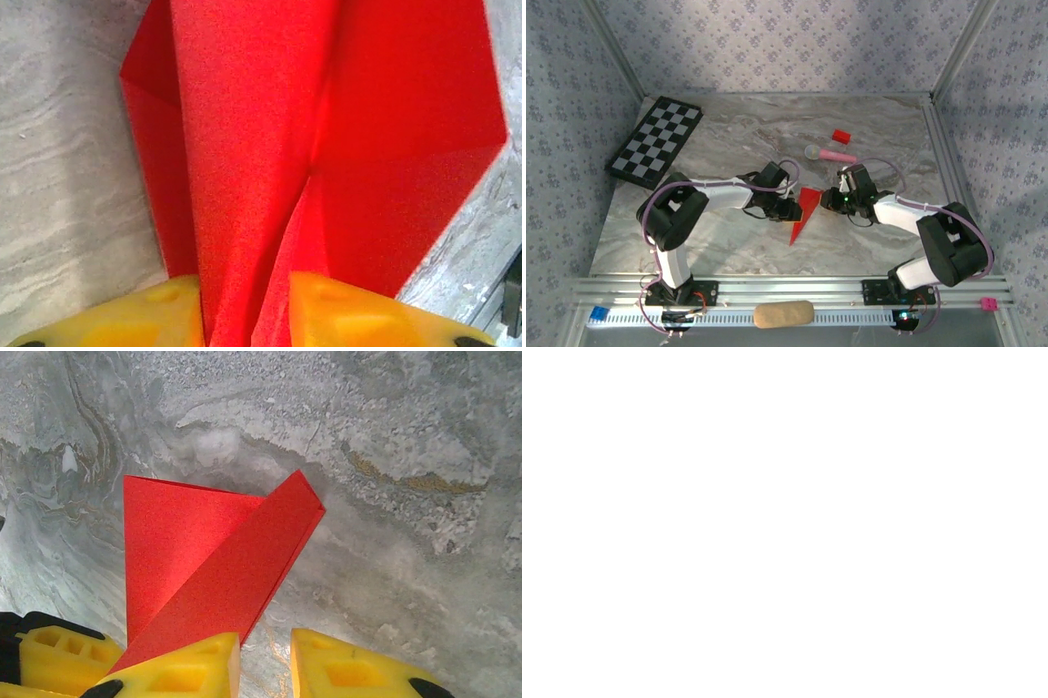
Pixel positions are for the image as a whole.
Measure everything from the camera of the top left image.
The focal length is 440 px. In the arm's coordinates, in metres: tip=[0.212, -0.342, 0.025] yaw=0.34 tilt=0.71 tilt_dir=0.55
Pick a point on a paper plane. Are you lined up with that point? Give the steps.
Paper plane: pixel (257, 88)
Where the gripper would land if lowered vertically: (246, 296)
Gap right in the image: about -0.002 m
Gap up in the image: about 0.046 m
Image right, in the arm's axes = (cos(yaw), sin(yaw)) = (cos(0.34), sin(0.34)) = (0.943, 0.333)
Image up, in the arm's axes = (-sin(yaw), cos(yaw)) = (-0.333, 0.943)
Move = gap right * image right + gap up * image up = -0.002 * (0.943, 0.333) + 0.046 * (-0.333, 0.943) = (-0.017, 0.043) m
Goal = tip + move = (0.212, -0.342) + (-0.017, 0.043) = (0.195, -0.299) m
Length of the move = sqrt((-0.017)^2 + 0.043^2) = 0.046 m
Lined up (within 0.02 m)? 0.046 >= 0.02, so no
